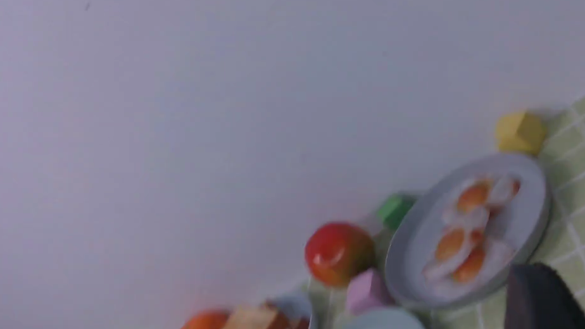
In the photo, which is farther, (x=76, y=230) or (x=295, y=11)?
(x=76, y=230)

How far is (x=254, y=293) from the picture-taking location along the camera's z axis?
2.592 ft

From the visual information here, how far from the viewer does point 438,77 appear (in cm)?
57.2

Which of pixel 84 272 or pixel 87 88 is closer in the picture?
pixel 87 88

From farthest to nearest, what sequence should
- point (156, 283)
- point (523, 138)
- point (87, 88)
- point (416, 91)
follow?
point (156, 283) → point (87, 88) → point (416, 91) → point (523, 138)

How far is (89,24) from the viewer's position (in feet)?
1.982

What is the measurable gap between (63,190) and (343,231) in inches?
14.12

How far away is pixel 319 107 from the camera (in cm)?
61.5

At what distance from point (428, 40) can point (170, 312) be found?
0.528 meters

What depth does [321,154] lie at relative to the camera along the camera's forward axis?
0.648 metres

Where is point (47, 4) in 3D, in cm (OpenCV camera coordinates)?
(-24.0, -15.9, 59.8)

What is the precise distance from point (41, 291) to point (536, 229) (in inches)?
27.30

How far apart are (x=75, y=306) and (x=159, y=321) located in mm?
120

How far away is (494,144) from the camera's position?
1.886 feet

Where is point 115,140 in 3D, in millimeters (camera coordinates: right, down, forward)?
(-201, -28, 681)

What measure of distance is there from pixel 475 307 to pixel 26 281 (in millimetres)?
648

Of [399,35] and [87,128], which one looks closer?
[399,35]

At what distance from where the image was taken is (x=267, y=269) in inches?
30.03

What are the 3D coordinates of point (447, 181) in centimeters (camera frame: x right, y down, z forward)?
(16.3, 1.8, 59.4)

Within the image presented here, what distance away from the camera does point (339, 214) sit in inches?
27.33

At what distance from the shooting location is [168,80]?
627 mm

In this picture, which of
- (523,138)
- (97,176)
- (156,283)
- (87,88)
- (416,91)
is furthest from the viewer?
(156,283)

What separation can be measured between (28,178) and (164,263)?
0.194 meters
